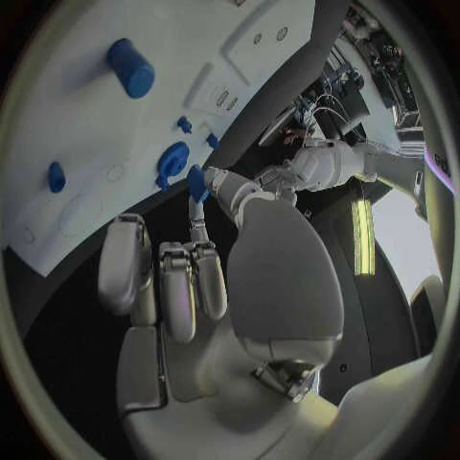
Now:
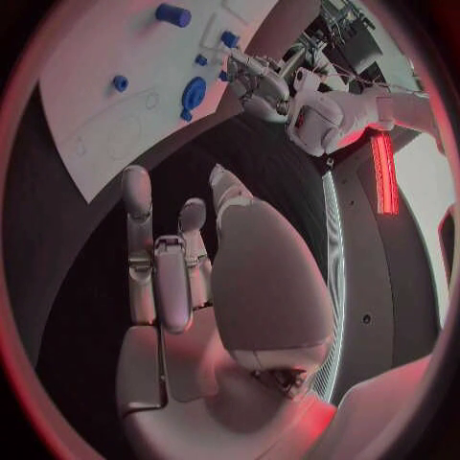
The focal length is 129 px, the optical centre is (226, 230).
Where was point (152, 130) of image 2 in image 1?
[119, 200]
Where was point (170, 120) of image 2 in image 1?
[141, 187]
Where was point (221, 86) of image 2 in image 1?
[209, 147]
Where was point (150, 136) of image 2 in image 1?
[116, 206]
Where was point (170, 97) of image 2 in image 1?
[141, 164]
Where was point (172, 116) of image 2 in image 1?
[145, 182]
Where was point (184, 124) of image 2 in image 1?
[159, 190]
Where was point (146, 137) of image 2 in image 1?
[110, 208]
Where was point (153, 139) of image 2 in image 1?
[120, 208]
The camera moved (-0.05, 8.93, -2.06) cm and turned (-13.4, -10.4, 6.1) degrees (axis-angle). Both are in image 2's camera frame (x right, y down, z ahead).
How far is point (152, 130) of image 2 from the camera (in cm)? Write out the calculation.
In image 1: (119, 200)
Lens distortion: too large to triangulate
Estimated depth ≈ 18.8 cm
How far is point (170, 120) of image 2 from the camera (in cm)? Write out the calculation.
In image 1: (141, 187)
Lens distortion: too large to triangulate
Estimated depth ≈ 21.0 cm
